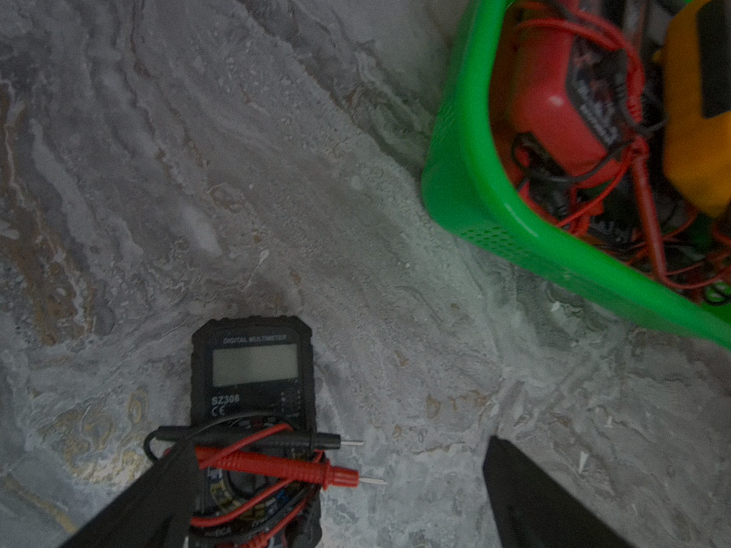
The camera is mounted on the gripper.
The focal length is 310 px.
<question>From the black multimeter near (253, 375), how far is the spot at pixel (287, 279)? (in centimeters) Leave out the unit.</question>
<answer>6.3</answer>
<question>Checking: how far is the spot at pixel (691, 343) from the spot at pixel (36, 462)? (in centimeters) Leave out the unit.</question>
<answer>58.0</answer>
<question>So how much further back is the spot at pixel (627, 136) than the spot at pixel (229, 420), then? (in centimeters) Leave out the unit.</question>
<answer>4.0</answer>
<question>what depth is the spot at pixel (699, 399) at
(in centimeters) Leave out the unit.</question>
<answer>37.0</answer>
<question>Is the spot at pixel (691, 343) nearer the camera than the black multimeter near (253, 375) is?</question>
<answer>no</answer>
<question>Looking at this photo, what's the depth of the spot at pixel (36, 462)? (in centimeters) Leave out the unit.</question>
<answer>13.9</answer>
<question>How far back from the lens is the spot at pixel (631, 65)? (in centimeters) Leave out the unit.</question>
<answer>17.7</answer>
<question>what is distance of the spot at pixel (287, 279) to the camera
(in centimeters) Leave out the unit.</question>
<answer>20.1</answer>
